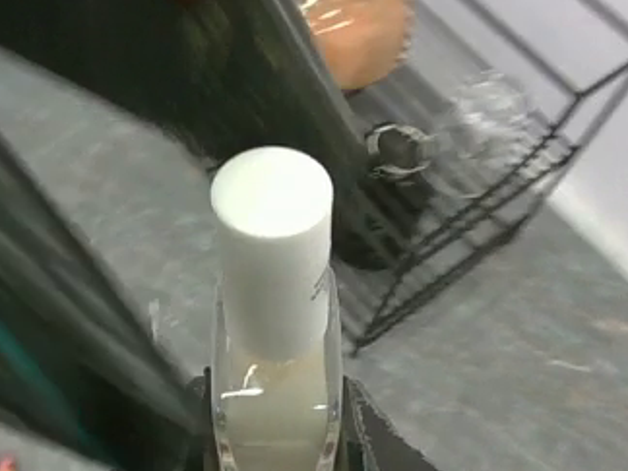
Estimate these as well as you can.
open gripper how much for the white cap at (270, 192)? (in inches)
0.6 inches, roughly.
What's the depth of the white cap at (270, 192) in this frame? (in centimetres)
Looks like 9.8 centimetres.
